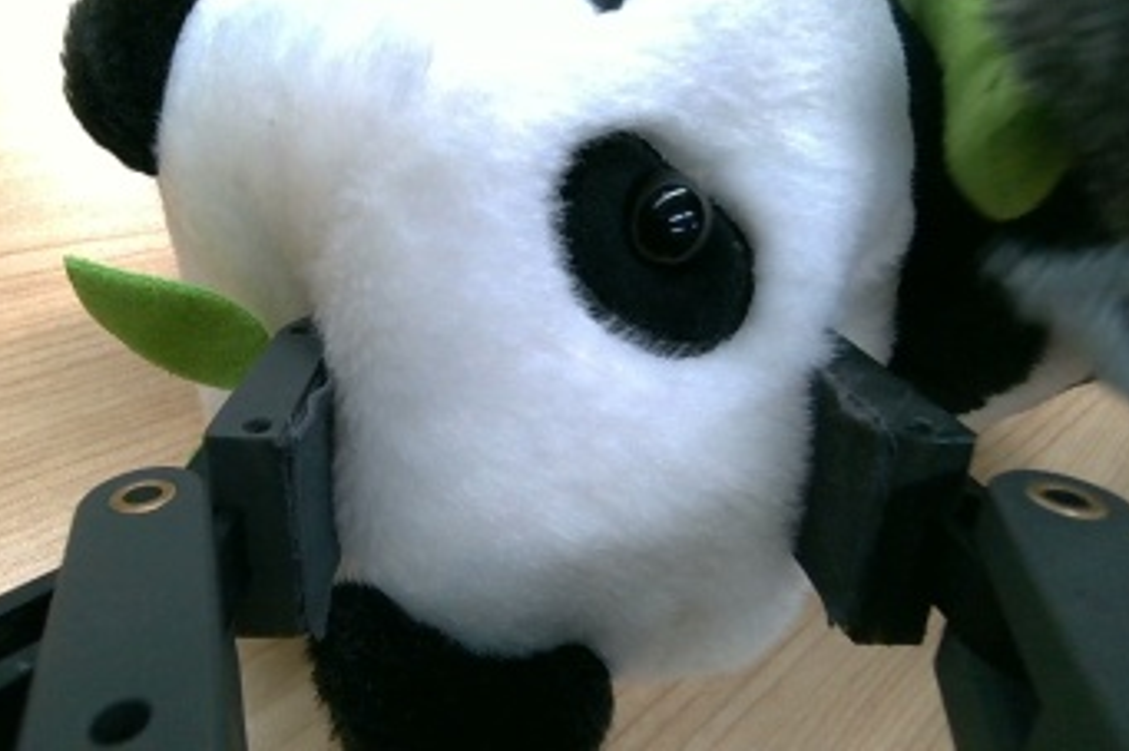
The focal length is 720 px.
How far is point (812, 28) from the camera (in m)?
0.073
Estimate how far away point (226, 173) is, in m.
0.090
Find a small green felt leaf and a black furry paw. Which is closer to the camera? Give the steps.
Small green felt leaf: pixel (170, 319), depth: about 10.2 cm
Black furry paw: pixel (422, 696), depth: about 7.8 cm
Depths: 7.8 < 10.2
Closer: black furry paw
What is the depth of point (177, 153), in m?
0.094
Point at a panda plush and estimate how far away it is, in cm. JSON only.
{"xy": [571, 170], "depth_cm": 7.2}
